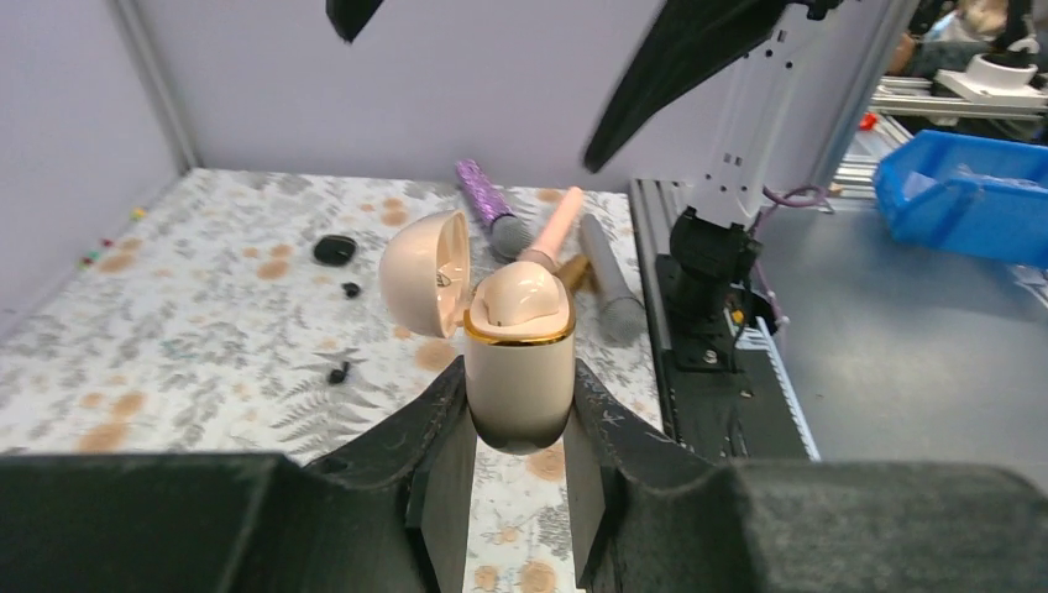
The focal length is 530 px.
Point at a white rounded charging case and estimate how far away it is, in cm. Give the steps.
Position in the image: (514, 318)
Edges: (419, 220), (565, 420)
Apparent size = sqrt((565 - 419)^2 + (420 - 220)^2) = 248 px
Actual size ≈ 4.9 cm
Distance from the camera = focal length * actual size / apparent size = 530 * 4.9 / 248 = 10.5 cm
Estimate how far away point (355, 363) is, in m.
0.564
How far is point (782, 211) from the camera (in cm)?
82.1
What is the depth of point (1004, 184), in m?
0.670
